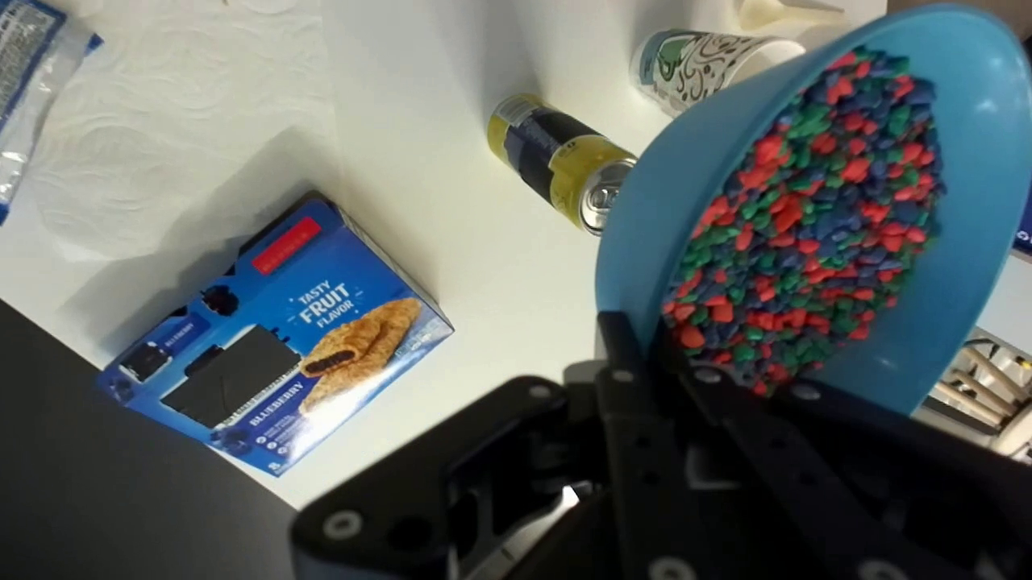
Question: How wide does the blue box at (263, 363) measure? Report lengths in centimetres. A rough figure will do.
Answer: That'd be about 20 centimetres.

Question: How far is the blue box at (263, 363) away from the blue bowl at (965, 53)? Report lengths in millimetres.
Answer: It's about 430 millimetres.

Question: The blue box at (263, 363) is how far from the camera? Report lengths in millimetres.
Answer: Approximately 435 millimetres.

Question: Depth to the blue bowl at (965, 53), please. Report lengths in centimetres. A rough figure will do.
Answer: Approximately 16 centimetres.

